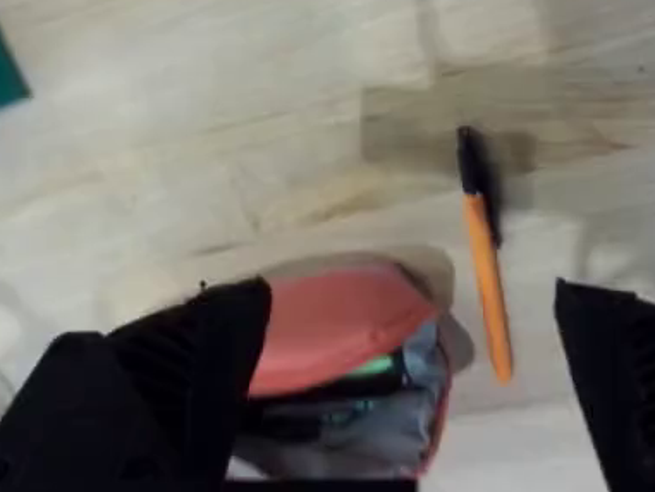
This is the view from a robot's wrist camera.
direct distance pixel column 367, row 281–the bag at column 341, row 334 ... 5 centimeters.
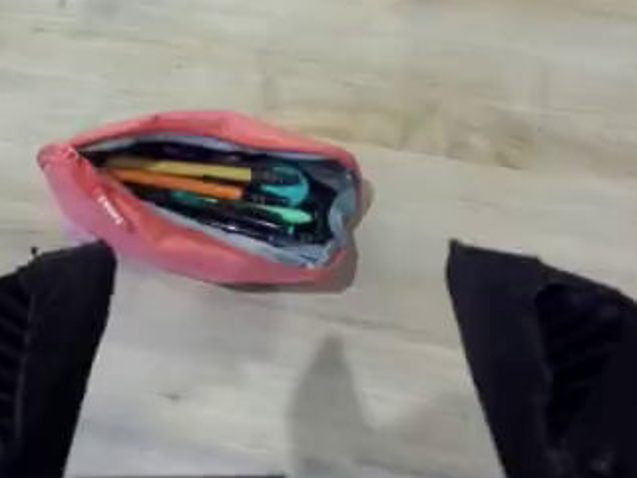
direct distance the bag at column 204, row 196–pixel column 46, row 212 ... 14 centimeters.
